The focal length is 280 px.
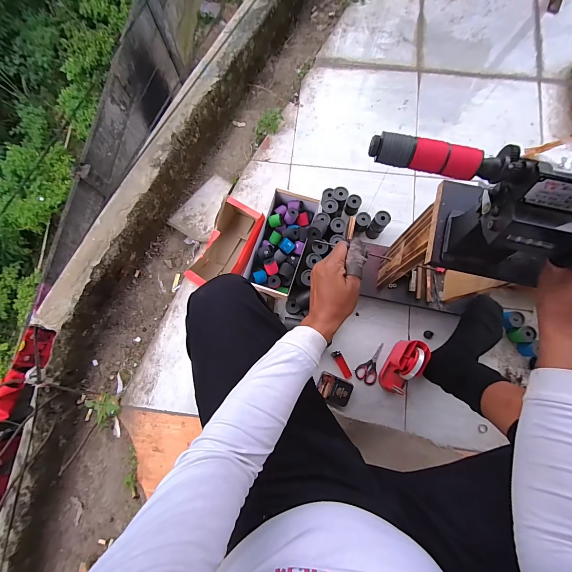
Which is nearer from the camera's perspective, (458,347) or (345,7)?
(458,347)

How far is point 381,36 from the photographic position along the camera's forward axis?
1.06 meters

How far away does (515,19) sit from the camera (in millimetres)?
1058

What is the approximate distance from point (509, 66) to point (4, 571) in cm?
206.8

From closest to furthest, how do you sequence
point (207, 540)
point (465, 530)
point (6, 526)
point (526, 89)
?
point (207, 540)
point (465, 530)
point (6, 526)
point (526, 89)

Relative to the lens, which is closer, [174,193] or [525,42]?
[174,193]

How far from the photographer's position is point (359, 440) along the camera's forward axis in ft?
2.33

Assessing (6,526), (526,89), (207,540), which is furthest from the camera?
(526,89)

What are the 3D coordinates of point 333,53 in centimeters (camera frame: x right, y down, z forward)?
(16.6, -82.0, 104.4)

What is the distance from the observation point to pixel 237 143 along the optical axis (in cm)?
101.5

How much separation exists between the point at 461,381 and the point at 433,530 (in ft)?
1.21

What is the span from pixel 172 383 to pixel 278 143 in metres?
0.83

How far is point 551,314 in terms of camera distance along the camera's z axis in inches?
15.29

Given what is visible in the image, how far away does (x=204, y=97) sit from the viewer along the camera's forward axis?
87.7 cm

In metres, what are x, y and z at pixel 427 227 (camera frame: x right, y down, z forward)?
(0.252, -0.103, 0.515)

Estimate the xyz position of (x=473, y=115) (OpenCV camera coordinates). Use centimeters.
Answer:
(62.4, -56.5, 97.8)

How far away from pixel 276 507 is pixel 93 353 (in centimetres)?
72.0

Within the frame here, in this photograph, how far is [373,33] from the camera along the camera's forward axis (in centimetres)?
105.9

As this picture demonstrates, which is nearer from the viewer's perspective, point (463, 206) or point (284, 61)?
point (463, 206)

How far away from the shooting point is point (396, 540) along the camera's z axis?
0.34 m

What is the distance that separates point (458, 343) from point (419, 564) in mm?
535

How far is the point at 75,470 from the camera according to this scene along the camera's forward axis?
77.2 cm

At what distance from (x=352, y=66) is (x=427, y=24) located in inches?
12.72
